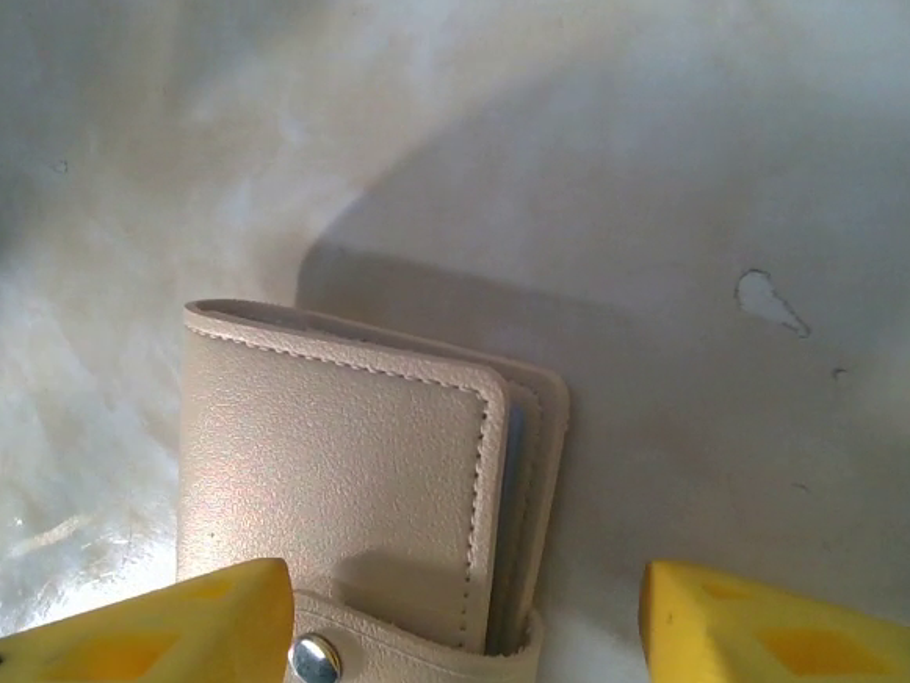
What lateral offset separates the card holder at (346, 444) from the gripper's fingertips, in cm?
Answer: left 1.9 cm
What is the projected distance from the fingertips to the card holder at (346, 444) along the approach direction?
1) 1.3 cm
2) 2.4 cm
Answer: 1)
